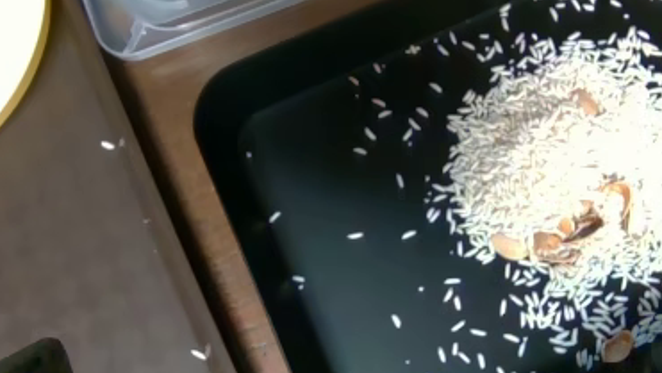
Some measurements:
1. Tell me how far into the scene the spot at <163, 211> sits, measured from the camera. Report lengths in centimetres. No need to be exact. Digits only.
27
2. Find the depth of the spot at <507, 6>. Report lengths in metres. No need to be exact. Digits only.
0.27
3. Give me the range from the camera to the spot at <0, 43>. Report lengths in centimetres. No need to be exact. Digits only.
29
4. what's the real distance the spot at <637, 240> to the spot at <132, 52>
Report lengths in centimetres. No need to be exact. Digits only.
25
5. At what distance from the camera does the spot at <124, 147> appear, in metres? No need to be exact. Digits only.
0.28
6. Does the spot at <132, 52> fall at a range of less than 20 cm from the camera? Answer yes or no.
No.
